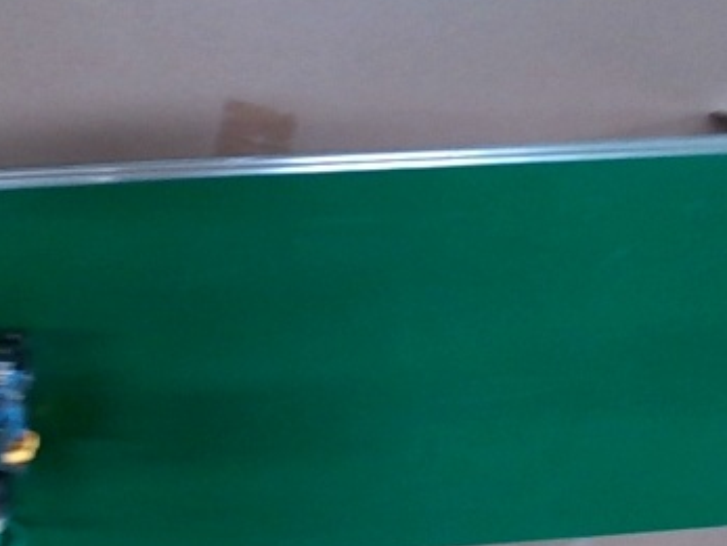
- Tell me if pixel (302, 517) is beyond 0.7 meters from the camera.
A. Yes B. No
- B
- pixel (210, 208) or pixel (514, 478) nearer to camera
A. pixel (210, 208) B. pixel (514, 478)
- A
- dist pixel (514, 478) to pixel (302, 517)?
A. 0.08 meters B. 0.12 meters C. 0.19 meters D. 0.30 meters
- A
- Is pixel (311, 450) more than 0.2 meters from where the picture was taken?
A. Yes B. No
- A
